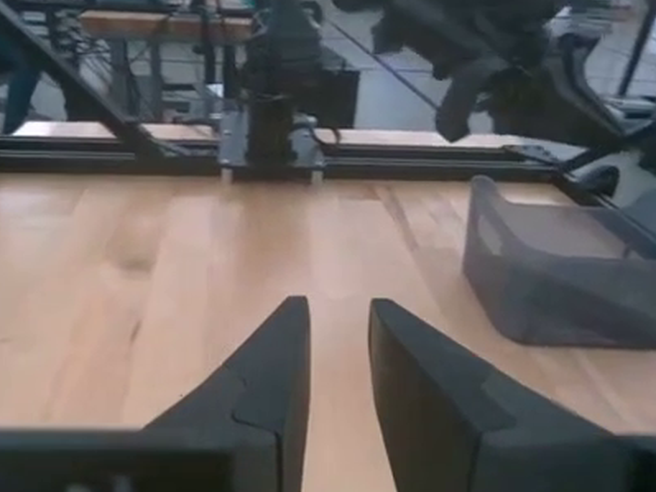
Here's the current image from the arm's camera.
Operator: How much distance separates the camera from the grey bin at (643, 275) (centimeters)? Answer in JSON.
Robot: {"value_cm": 36.6}
